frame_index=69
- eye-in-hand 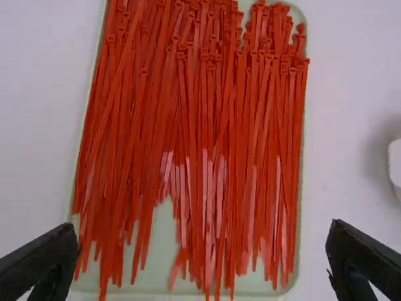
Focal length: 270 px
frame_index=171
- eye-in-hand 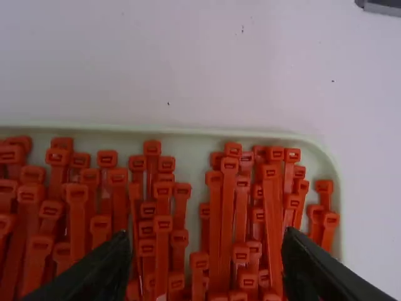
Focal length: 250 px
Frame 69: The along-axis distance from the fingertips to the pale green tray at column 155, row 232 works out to 5.9 in.
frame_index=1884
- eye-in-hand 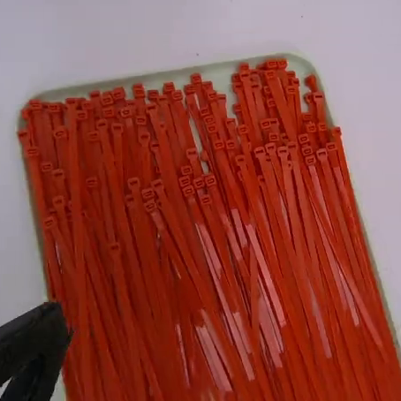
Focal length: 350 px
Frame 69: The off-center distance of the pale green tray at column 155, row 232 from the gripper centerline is 2.0 in left.
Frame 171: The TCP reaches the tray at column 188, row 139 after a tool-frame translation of 0.4 in left, 0.7 in up and 2.3 in forward.
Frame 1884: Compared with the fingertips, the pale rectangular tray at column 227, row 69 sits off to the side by 0.3 in left.
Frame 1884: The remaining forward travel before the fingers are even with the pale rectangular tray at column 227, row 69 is 10.3 in.
